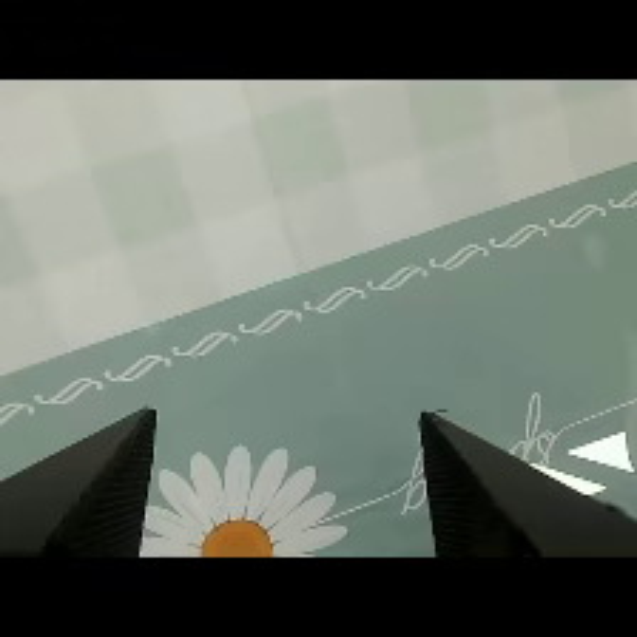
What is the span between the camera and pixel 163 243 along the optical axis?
32.8 centimetres

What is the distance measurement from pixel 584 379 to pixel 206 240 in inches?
8.88

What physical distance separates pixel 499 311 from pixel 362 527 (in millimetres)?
140

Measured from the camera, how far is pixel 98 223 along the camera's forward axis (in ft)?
1.05

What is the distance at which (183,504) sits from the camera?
1.160ft

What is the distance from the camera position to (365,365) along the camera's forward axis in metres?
0.36

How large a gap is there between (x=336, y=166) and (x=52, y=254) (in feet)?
0.47

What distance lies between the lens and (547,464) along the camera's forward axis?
1.287 ft

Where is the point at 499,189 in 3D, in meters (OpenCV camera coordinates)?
(0.106, -0.073, 0.356)

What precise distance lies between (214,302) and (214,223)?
39mm

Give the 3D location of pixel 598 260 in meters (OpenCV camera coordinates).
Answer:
(0.166, -0.038, 0.375)

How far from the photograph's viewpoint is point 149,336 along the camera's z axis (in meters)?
0.33

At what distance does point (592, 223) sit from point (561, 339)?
0.07 m

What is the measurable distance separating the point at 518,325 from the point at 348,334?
0.10 m

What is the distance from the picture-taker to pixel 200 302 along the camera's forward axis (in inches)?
13.24

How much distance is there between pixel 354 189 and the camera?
0.34 metres

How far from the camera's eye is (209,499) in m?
0.36

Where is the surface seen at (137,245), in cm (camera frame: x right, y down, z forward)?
(-7.6, -4.0, 32.6)
